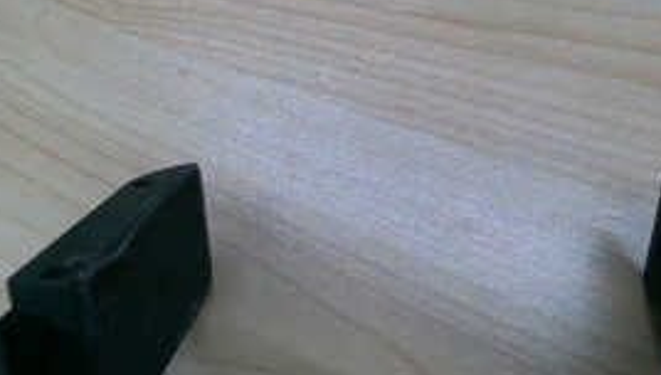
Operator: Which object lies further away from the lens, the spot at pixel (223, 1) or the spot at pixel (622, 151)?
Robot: spot at pixel (223, 1)
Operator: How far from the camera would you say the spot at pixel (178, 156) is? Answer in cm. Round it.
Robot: 12
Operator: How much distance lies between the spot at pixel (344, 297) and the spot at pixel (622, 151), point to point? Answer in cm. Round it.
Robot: 7
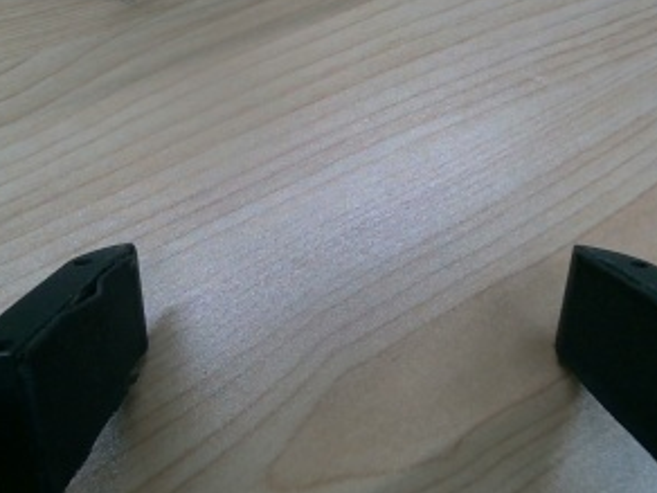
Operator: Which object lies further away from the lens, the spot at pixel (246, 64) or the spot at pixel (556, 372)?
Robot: spot at pixel (246, 64)
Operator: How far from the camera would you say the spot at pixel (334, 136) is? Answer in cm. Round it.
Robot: 13
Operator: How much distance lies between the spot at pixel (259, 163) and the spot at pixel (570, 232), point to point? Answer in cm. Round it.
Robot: 8
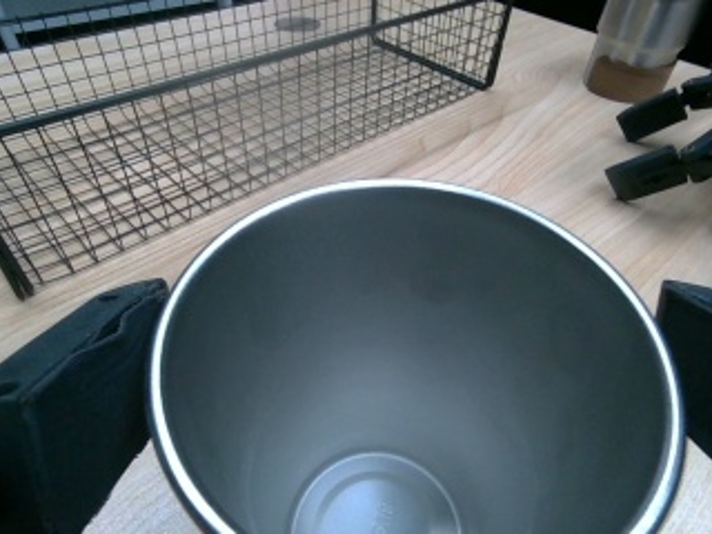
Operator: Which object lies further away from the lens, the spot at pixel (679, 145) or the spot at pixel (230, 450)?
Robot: spot at pixel (679, 145)
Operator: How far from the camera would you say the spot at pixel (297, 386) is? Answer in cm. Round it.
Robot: 13
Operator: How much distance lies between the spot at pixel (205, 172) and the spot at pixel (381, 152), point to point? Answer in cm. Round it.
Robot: 12
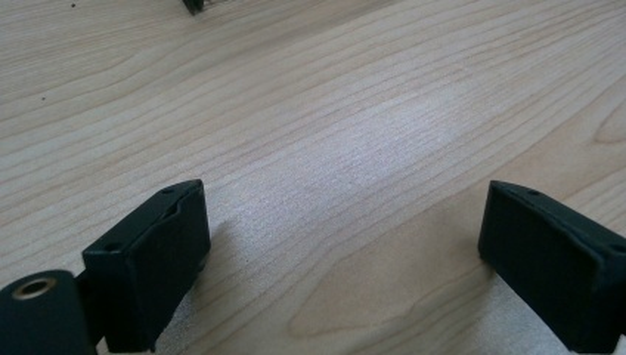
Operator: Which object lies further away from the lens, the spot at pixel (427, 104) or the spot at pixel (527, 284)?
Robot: spot at pixel (427, 104)
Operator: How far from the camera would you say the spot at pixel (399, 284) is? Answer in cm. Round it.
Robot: 9
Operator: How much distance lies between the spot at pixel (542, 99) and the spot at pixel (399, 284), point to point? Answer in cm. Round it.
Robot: 10
